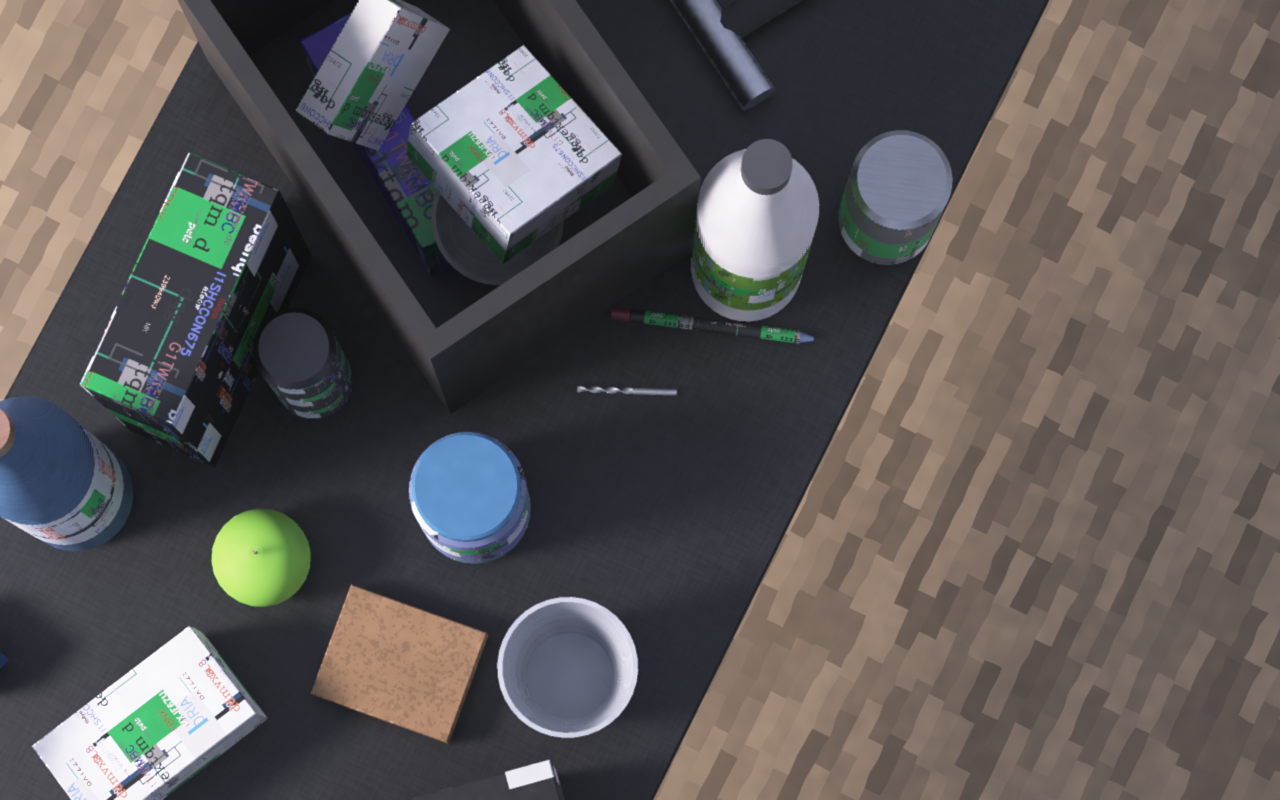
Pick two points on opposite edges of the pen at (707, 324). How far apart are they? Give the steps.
True size ≈ 14.2 cm
Endpoints: (610, 312), (817, 339)
Apparent size = √((817 − 610)² + (339 − 312)²) = 209 px
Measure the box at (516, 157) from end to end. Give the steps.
True size ≈ 10.6 cm
Endpoints: (458, 91), (568, 216)
Apparent size = √((568 − 458)² + (216 − 91)²) = 167 px
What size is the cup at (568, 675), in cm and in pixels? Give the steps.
True size ≈ 9.0 cm
Endpoints: (568, 597), (568, 736)
Apparent size = 736 − 597 = 139 px
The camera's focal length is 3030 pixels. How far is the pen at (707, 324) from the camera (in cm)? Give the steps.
Depth = focal length × true size ÷ apparent size = 3030 × 14.2 ÷ 209 = 205.9 cm
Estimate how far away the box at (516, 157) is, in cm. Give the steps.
Depth = focal length × true size ÷ apparent size = 3030 × 10.6 ÷ 167 = 192.3 cm
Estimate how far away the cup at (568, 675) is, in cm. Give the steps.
Depth = focal length × true size ÷ apparent size = 3030 × 9.0 ÷ 139 = 196.2 cm
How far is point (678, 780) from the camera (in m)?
2.847
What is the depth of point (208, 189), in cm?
187.7
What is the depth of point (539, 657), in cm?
202.6
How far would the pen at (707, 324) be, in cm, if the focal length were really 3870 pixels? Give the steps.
Depth = focal length × true size ÷ apparent size = 3870 × 14.2 ÷ 209 = 262.9 cm
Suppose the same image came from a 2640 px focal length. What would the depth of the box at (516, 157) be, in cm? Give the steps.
Depth = focal length × true size ÷ apparent size = 2640 × 10.6 ÷ 167 = 167.6 cm
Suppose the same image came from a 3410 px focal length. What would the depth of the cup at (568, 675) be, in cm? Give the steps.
Depth = focal length × true size ÷ apparent size = 3410 × 9.0 ÷ 139 = 220.8 cm
